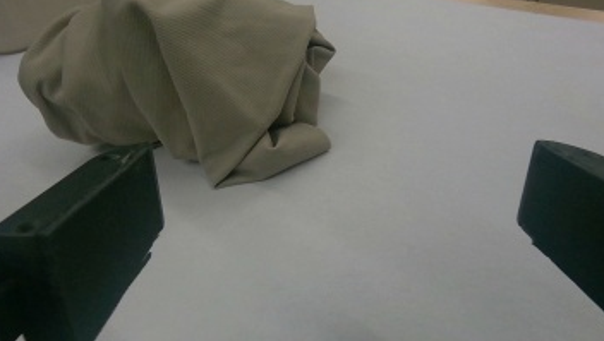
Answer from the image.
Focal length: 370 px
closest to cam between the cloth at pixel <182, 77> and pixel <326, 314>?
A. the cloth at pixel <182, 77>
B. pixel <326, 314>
B
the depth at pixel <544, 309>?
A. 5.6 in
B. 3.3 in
A
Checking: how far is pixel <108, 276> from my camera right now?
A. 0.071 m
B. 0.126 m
A
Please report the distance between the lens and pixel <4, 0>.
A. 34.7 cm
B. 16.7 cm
A
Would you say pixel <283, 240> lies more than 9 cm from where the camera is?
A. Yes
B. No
A
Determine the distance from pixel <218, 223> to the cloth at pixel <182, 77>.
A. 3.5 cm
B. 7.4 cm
B
